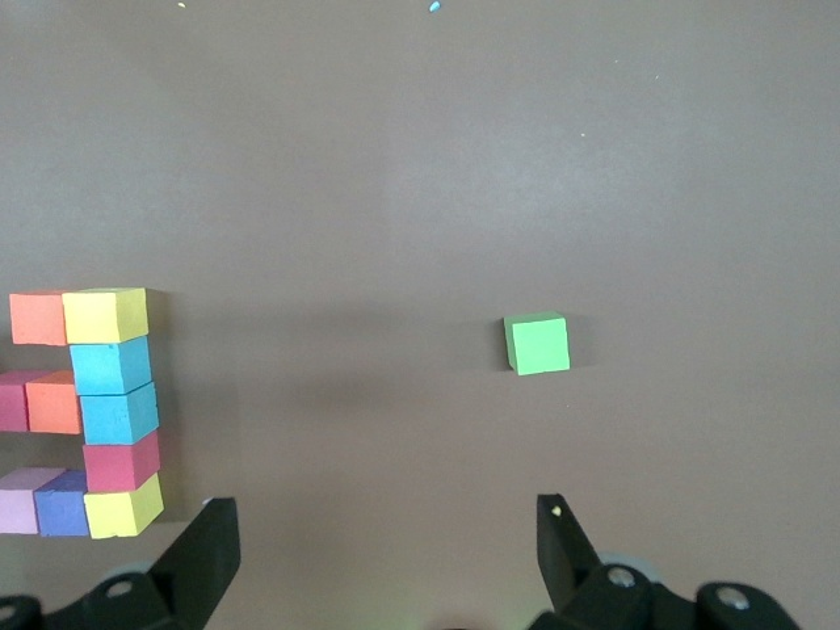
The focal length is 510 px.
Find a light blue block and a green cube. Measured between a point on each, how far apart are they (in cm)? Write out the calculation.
Light blue block: at (106, 368), depth ≈ 58.6 cm
Green cube: at (538, 340), depth ≈ 56.4 cm
Offset in the image plane ≈ 49.7 cm
Depth offset = 58.6 - 56.4 = 2.2 cm
Straight-line distance = √(offset in the image plane² + depth offset²) = √(49.7² + 2.2²) = 49.7 cm
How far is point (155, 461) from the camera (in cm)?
65.8
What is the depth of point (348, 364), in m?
0.637
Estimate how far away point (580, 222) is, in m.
0.597
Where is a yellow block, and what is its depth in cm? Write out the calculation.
Location: (121, 515)
Opposite edges: (120, 492), (133, 536)
Size in the image = √((133 - 120)² + (536 - 492)²) = 46 px
Real size ≈ 5.9 cm
Distance from the camera = focal length × real size / size in the image = 510 × 5.9 / 46 = 65.4 cm
